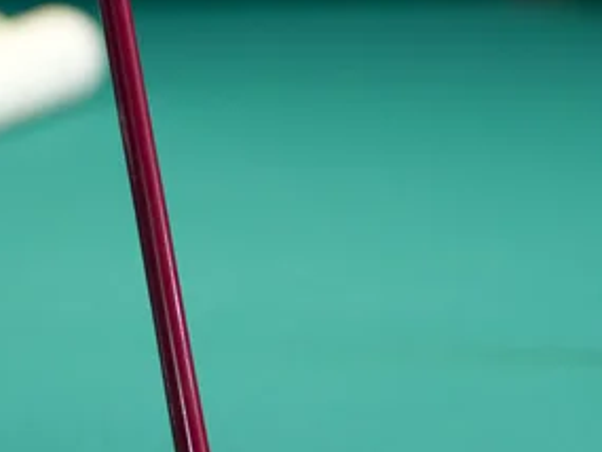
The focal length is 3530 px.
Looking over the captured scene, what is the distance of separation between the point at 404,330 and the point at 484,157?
1.28 m

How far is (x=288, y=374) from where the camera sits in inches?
90.4

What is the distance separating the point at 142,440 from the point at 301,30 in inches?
143

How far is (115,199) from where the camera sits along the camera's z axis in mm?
3436

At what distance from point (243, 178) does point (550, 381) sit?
138 centimetres

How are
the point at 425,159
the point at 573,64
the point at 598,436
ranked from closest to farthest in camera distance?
the point at 598,436 < the point at 425,159 < the point at 573,64

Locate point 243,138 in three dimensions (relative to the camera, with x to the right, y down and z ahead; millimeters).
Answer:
(-65, -100, 4025)

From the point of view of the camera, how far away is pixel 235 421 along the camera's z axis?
211 centimetres

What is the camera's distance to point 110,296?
277 cm

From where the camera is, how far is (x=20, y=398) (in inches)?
87.4

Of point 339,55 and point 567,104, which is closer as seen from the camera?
point 567,104

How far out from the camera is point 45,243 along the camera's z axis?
307 cm

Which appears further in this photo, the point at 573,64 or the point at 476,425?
the point at 573,64

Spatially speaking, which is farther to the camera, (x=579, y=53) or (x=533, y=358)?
(x=579, y=53)

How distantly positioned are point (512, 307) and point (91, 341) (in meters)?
0.33

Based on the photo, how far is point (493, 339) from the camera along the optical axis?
2428 millimetres

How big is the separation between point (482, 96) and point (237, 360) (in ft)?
6.98

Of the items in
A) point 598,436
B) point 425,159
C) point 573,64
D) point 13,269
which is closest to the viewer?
point 598,436

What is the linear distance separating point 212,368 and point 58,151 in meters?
1.66

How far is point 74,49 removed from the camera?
4.48m

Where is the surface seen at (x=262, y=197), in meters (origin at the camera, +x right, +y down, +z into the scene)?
(-0.04, -0.03, 3.44)

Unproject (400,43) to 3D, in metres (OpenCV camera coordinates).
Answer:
(0.15, -0.28, 5.35)

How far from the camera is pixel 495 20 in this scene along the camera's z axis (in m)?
5.66
